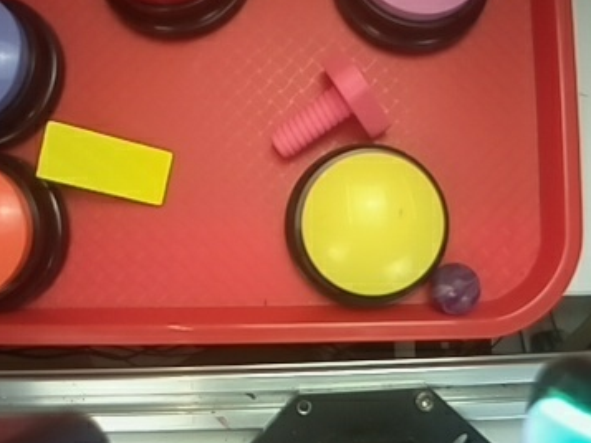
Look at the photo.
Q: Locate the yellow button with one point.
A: [369, 220]
